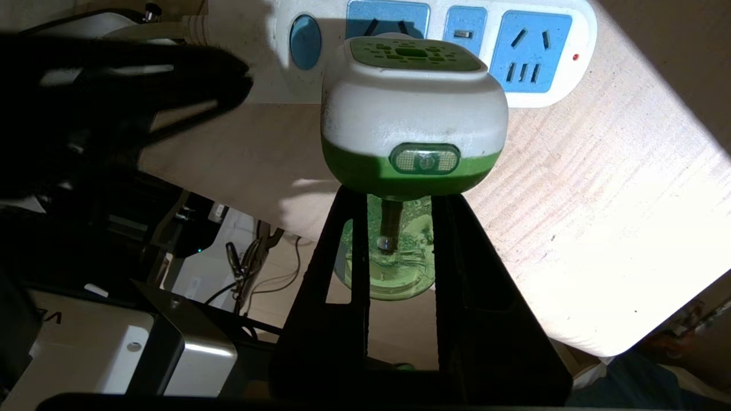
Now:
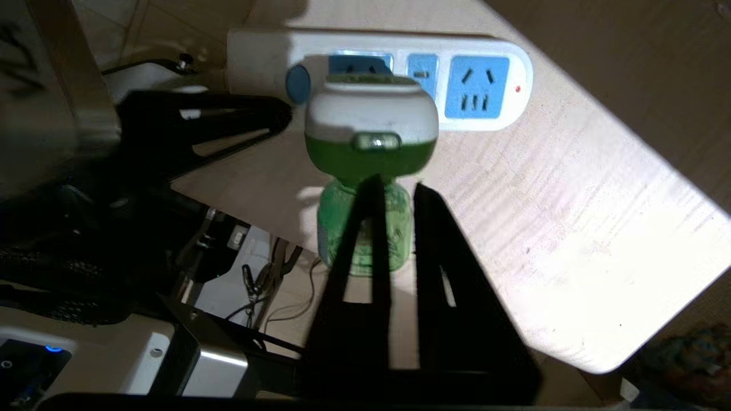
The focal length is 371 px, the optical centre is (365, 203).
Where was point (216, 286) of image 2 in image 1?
[198, 261]
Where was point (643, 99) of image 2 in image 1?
[704, 66]
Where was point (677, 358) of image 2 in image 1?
hidden
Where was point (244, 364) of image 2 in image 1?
[233, 355]
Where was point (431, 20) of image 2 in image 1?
out of view
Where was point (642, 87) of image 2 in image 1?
[706, 51]
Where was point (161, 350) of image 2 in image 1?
[139, 344]
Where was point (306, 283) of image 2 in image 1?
[292, 255]
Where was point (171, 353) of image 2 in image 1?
[151, 346]
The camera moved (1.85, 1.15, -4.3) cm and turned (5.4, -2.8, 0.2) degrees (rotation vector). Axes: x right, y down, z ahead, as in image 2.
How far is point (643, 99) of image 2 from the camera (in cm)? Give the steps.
In image 1: (704, 66)
Lens distortion: small
With the camera's turn undone = (704, 66) rotated by (-5.4, 2.8, -0.2) degrees = (727, 98)
Disparity in x = 727 - 643 = 84 px
Pixels from centre = 727 - 365 = 362 px
Depth = (focal length × move right - pixels from centre × move ahead) / disparity = (371 × 1.85 - 362 × (-4.3)) / 84 = (686.35 - (-1556.6)) / 84 = 2242.95 / 84 = 26.7 cm
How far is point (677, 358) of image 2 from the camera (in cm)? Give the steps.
In image 1: hidden, so can't triangulate
Depth by eye ≈ 161.8 cm
